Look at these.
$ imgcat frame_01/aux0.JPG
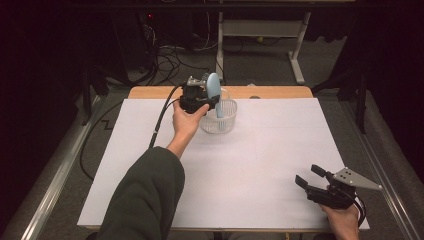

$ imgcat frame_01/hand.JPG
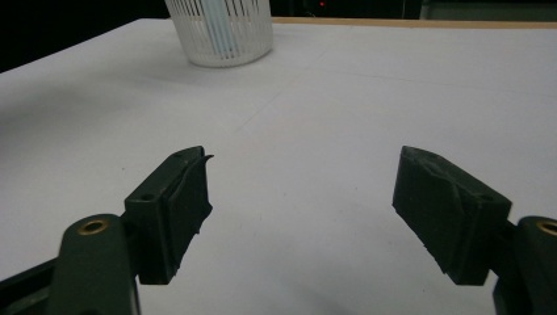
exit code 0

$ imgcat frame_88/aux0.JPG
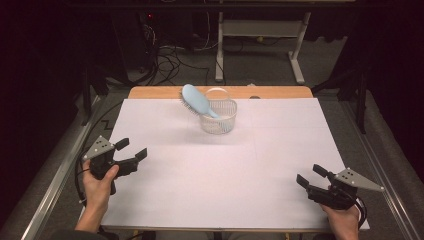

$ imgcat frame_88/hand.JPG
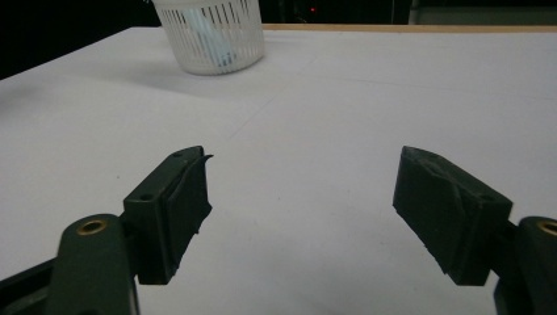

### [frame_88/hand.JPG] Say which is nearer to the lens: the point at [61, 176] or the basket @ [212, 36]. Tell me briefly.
Pretty sure it's the point at [61, 176].

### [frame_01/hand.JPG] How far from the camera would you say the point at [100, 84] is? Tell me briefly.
37.7 cm from the camera.

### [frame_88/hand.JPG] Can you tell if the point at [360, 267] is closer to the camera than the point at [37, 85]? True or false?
true

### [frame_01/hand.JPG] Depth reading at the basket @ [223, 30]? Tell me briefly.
It's roughly 32.3 cm from the lens.

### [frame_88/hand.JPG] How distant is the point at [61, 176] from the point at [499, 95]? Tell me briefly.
That's roughly 37.9 cm.

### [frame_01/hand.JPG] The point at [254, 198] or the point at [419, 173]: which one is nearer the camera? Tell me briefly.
The point at [419, 173] is the nearer one.

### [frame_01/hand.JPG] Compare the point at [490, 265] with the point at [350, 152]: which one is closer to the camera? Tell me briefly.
The point at [490, 265] is closer.

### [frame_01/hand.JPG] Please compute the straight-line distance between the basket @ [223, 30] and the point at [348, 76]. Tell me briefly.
Looks like 15.0 cm.

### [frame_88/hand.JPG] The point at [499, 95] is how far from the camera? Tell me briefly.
About 23.9 cm from the camera.

